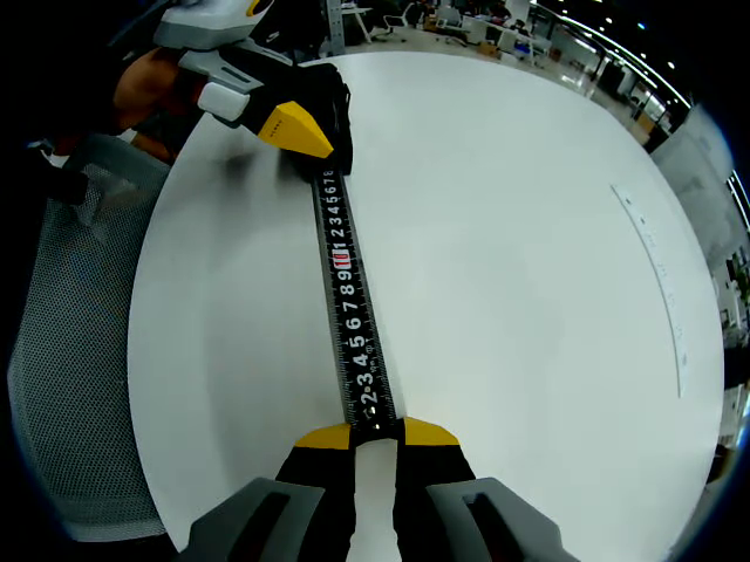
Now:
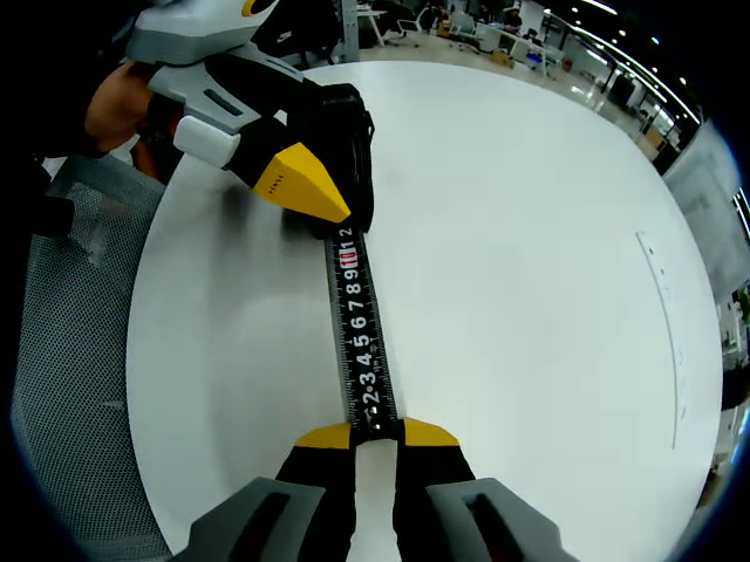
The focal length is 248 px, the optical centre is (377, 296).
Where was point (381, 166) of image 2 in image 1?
[364, 128]
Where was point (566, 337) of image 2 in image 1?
[543, 255]
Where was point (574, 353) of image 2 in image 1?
[554, 269]
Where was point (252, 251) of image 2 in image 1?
[255, 194]
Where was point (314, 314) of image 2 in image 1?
[307, 233]
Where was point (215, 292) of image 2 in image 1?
[220, 229]
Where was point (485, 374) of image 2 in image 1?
[465, 278]
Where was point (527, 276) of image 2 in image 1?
[498, 203]
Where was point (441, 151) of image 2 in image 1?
[416, 115]
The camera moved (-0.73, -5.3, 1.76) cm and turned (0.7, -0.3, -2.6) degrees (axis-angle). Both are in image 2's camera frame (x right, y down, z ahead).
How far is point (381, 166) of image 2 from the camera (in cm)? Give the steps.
In image 1: (364, 128)
Lens distortion: too large to triangulate
Estimated depth ≈ 18.0 cm
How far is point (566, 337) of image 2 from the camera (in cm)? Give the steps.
In image 1: (543, 255)
Lens distortion: too large to triangulate
Estimated depth ≈ 13.8 cm
